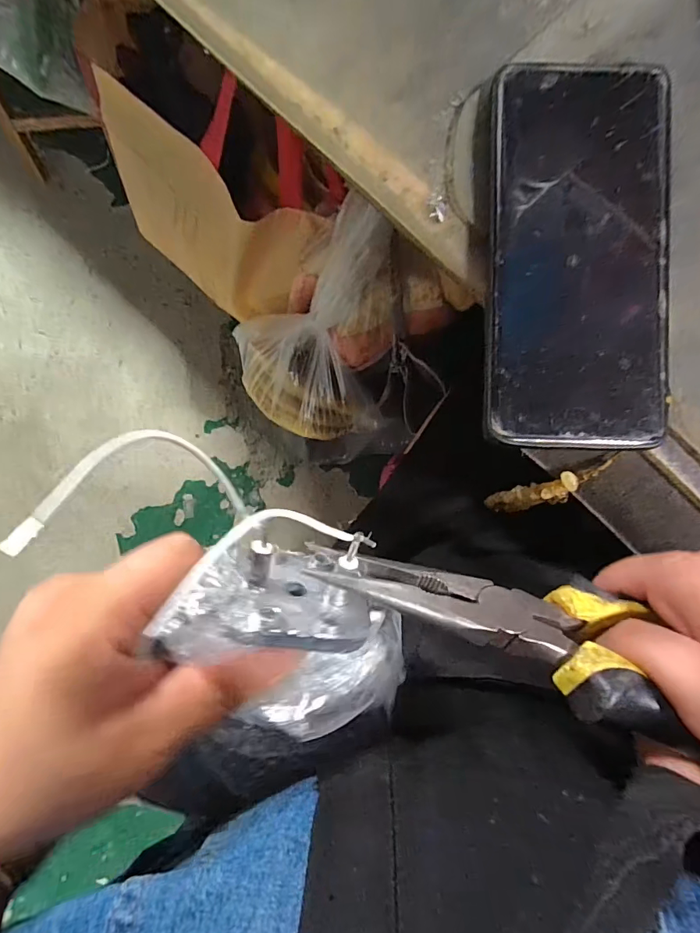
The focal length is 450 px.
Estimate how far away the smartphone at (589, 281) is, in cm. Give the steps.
Opposite edges: (584, 68), (574, 448)
Actual span parallel to the image plane: about 16.3 cm
Apparent span = sqrt((584 - 574)^2 + (448 - 68)^2) = 380 px
Distance from the camera = focal length * actual span / apparent span = 450 * 16.3 / 380 = 19.3 cm
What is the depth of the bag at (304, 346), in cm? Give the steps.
Opposite edges: (351, 190), (313, 440)
Actual span parallel to the image plane: about 25.5 cm
Apparent span = sqrt((351 - 313)^2 + (440 - 190)^2) = 253 px
Distance from the camera = focal length * actual span / apparent span = 450 * 25.5 / 253 = 45.4 cm
